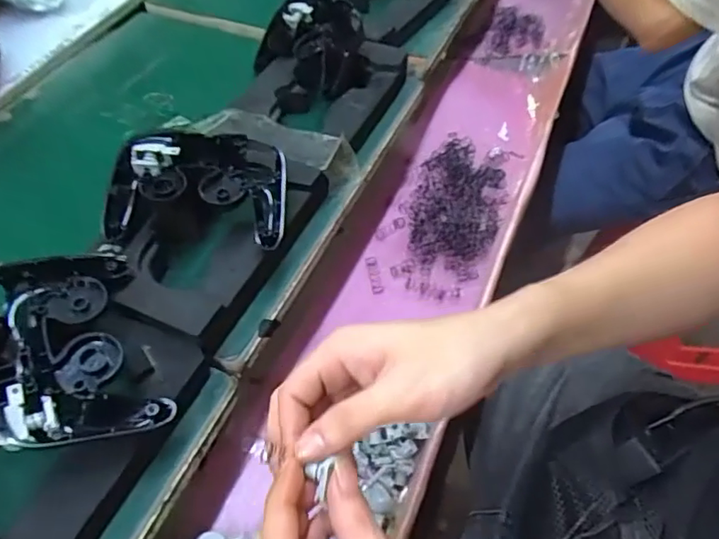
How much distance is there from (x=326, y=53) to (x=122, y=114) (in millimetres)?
228

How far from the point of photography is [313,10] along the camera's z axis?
61.1cm

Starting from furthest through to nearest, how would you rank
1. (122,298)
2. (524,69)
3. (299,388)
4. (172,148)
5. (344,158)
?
(524,69) > (344,158) > (172,148) > (122,298) > (299,388)

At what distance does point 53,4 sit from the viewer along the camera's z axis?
2.318 feet

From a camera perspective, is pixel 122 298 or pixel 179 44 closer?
pixel 122 298

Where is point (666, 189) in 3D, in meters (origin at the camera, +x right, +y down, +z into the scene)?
(0.424, -0.111, 0.766)

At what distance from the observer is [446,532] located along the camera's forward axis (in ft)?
3.31

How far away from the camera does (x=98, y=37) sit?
68.6 centimetres

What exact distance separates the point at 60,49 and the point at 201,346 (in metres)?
0.49

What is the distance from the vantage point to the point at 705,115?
0.76m

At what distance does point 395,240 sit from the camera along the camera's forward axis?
60.3 cm

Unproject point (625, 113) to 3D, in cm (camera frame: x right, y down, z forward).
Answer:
(42.7, -25.0, 88.9)

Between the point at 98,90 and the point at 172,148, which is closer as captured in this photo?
the point at 172,148

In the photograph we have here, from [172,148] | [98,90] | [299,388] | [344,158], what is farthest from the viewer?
[98,90]

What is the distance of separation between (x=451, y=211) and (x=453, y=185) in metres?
0.05

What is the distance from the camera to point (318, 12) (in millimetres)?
620

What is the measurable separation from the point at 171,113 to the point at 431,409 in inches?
18.20

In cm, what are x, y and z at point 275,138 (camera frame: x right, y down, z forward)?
(-7.9, -12.3, 52.2)

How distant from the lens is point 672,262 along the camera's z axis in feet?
1.19

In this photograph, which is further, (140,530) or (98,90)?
(98,90)

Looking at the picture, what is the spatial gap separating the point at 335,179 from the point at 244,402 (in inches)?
8.68

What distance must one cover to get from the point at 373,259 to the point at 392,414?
32.3cm

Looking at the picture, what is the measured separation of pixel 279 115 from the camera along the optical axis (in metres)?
0.55
